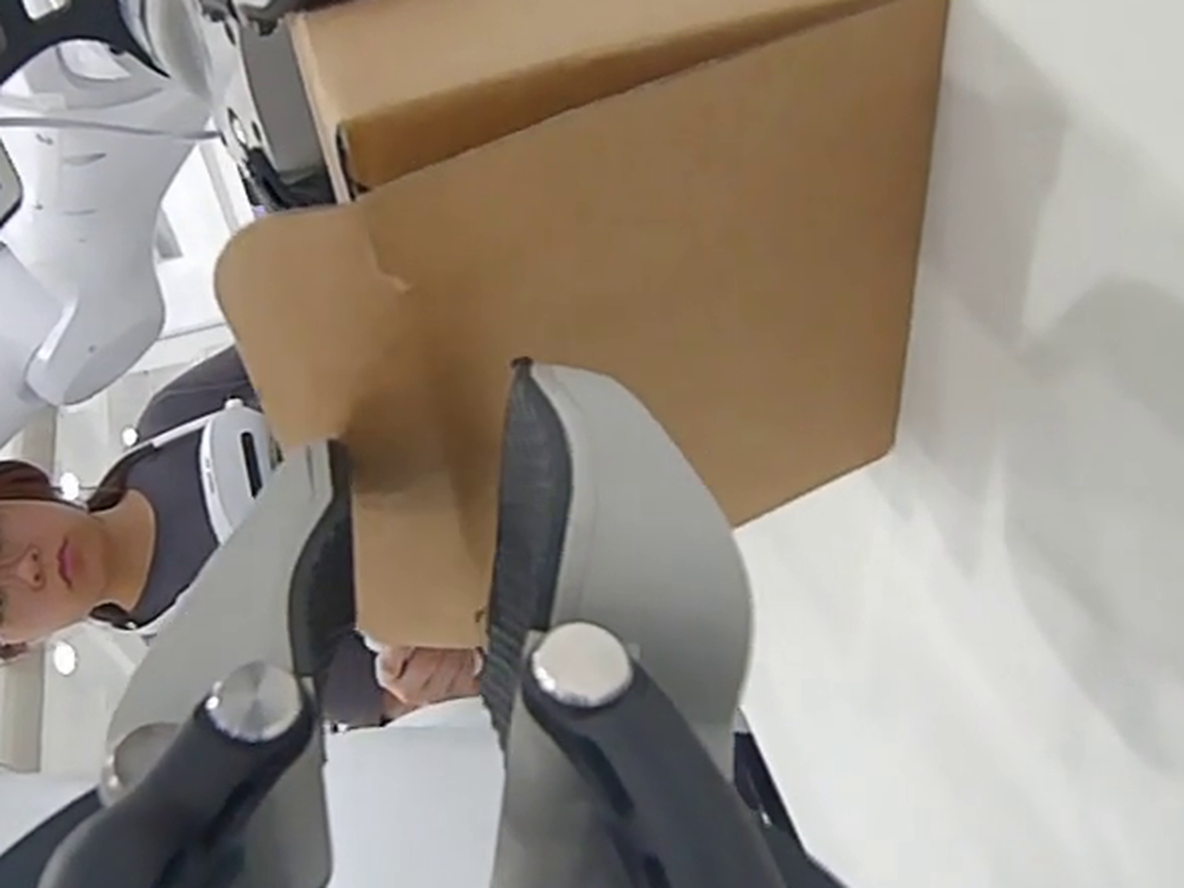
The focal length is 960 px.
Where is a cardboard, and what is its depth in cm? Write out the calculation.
Position in the image: (635, 141)
Opposite edges: (259, 386), (938, 84)
Size in pixels = sqrt((938 - 259)^2 + (386 - 84)^2) = 743 px
True size ≈ 9.7 cm
Depth = focal length * true size / size in pixels = 960 * 9.7 / 743 = 12.5 cm
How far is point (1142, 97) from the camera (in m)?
0.089
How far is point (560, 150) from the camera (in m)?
0.116
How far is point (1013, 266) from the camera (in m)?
0.117
